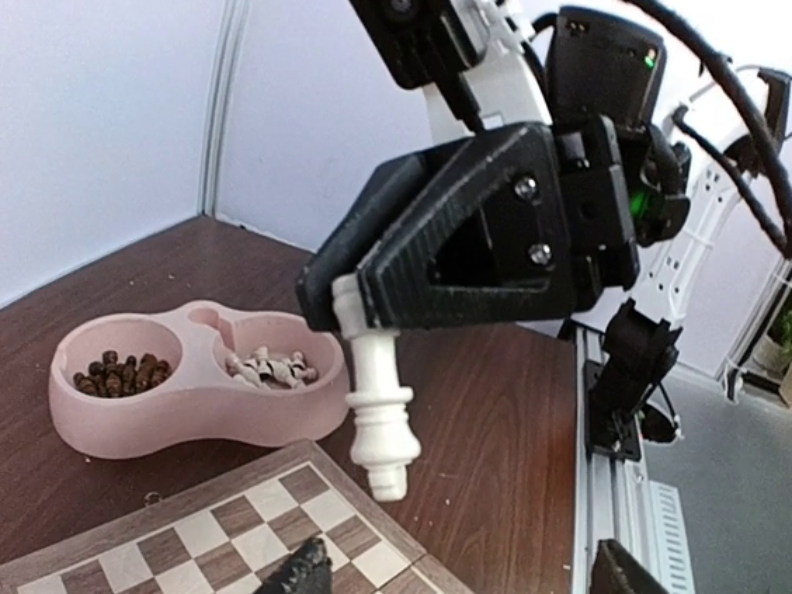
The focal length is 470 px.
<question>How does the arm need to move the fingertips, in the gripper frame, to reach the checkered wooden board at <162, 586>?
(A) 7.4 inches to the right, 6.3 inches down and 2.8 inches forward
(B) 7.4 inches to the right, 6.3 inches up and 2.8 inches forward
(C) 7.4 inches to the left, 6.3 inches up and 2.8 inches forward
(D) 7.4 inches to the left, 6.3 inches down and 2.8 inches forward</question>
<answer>(D)</answer>
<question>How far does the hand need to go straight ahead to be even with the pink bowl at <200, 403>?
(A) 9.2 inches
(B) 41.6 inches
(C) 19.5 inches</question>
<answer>(A)</answer>
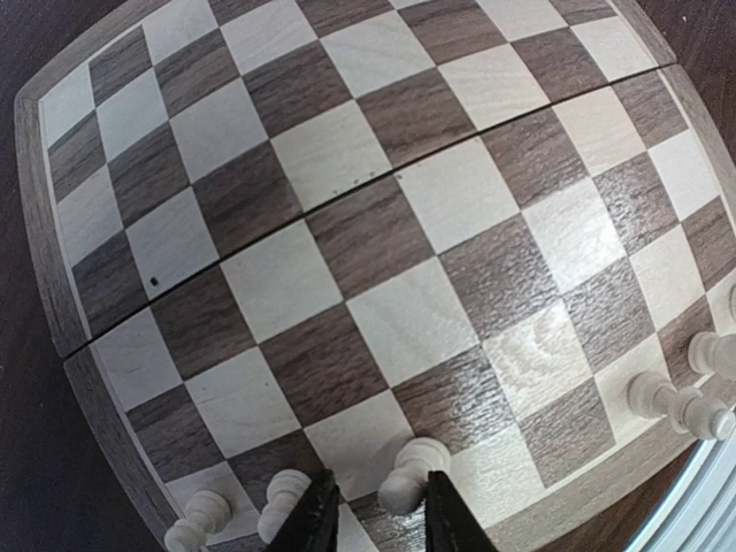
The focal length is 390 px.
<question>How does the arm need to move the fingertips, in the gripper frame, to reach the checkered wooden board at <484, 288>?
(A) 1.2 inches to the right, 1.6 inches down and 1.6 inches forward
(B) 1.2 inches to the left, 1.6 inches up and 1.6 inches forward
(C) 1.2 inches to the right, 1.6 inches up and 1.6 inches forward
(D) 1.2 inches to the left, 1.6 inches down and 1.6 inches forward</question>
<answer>(C)</answer>
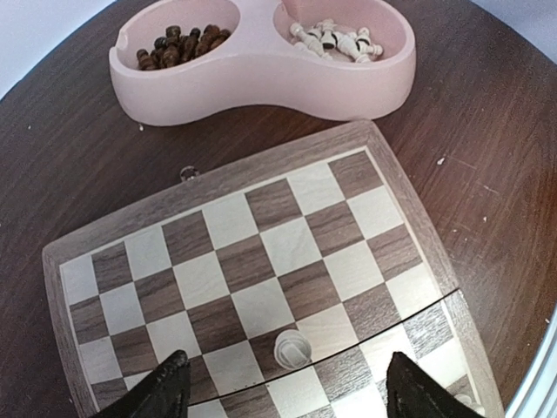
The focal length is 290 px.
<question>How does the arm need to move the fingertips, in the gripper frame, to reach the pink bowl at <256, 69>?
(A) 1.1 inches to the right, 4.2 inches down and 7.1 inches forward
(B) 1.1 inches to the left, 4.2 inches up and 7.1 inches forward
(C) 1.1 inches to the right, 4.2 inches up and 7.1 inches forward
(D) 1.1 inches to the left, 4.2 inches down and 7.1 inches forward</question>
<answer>(B)</answer>
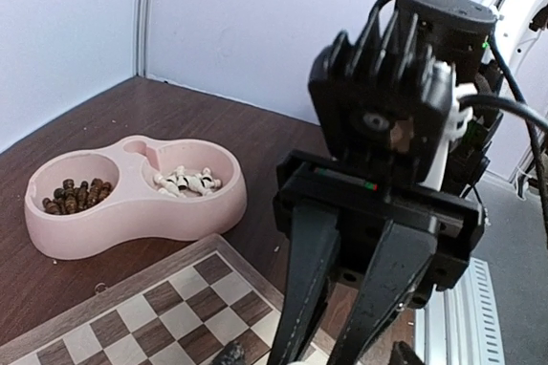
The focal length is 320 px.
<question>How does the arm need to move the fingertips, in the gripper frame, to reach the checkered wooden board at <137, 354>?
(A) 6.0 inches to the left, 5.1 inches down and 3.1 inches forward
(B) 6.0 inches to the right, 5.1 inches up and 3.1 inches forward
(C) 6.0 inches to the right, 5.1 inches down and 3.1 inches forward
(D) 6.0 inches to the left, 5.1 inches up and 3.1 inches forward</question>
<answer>(A)</answer>
